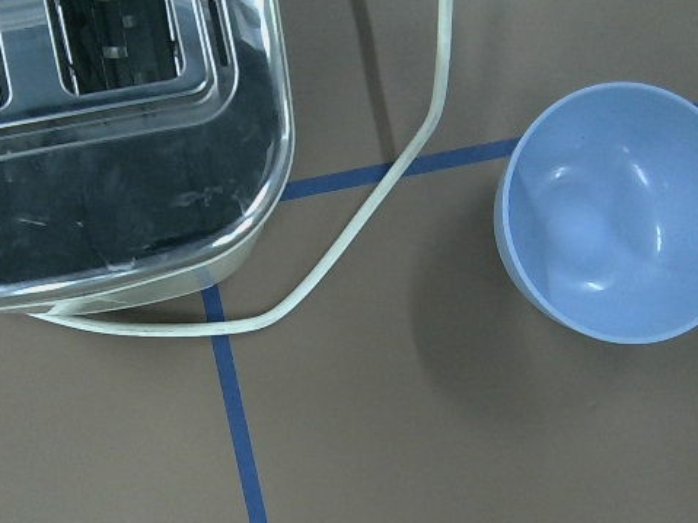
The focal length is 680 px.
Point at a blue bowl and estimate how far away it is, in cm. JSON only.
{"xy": [617, 191], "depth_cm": 39.9}
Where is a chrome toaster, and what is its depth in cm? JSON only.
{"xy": [47, 133], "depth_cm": 20.3}
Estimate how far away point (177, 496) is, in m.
0.38
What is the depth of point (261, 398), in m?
0.39
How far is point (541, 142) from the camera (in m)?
0.38
